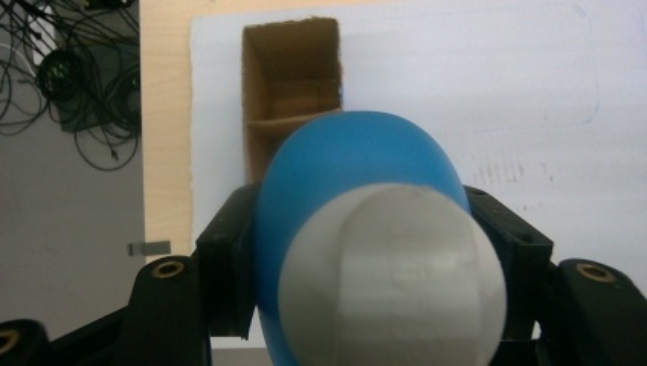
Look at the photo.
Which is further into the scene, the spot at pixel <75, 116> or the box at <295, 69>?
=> The spot at pixel <75, 116>
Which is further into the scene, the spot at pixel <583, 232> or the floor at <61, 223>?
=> The floor at <61, 223>
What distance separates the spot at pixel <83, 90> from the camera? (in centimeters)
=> Roughly 124.4 cm
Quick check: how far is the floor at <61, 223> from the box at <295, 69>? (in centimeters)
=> Roughly 128.5 cm
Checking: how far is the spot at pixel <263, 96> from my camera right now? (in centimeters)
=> Roughly 41.9 cm
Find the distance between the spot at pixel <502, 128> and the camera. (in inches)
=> Roughly 19.2 in
